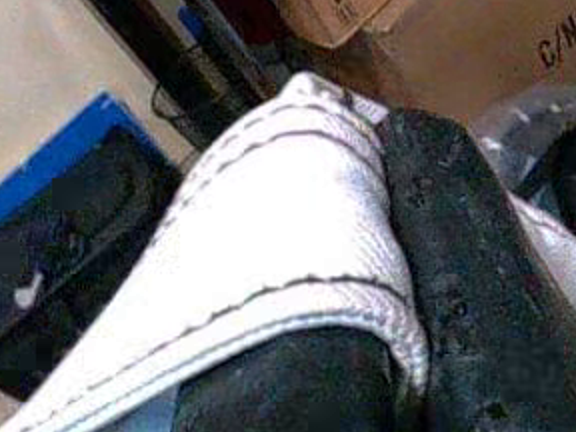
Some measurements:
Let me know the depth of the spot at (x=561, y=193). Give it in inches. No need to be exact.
40 in, roughly.
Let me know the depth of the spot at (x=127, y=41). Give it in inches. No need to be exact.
59 in, roughly.
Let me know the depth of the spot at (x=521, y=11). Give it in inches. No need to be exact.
41 in, roughly.
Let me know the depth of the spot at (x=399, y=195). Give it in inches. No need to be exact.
3 in, roughly.
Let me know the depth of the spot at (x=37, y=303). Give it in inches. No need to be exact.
52 in, roughly.
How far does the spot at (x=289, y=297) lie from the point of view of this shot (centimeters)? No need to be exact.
About 6 cm.
